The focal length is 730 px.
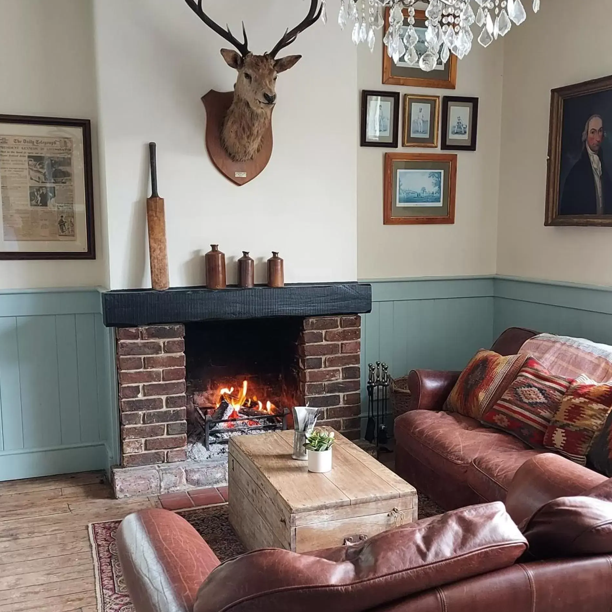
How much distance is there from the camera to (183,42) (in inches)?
147

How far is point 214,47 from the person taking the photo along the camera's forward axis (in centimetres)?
380

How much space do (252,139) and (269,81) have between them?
0.33 meters

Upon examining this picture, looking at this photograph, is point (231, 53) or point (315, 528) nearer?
point (315, 528)

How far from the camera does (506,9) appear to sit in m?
2.21

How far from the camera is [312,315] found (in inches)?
158

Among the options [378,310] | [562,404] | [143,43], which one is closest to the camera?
[562,404]

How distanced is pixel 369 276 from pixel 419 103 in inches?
43.4

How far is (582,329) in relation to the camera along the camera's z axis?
4.08m

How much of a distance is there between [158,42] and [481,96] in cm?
209

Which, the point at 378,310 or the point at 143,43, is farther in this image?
the point at 378,310

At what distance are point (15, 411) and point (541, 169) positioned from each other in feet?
10.9

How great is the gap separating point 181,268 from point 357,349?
111 cm

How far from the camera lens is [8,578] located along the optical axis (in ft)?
9.60

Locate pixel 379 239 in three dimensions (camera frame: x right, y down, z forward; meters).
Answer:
(0.46, -0.41, 4.58)

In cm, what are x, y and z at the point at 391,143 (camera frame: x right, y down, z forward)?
(52, -99, 449)

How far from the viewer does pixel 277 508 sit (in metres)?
2.63

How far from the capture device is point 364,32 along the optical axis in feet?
8.27

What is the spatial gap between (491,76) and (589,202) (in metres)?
1.23

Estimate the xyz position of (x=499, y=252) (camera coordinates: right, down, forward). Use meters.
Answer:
(1.29, -0.36, 4.83)

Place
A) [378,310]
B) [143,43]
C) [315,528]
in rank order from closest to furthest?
[315,528], [143,43], [378,310]

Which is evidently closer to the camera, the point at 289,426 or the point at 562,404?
the point at 562,404

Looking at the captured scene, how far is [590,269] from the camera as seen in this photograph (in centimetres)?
403
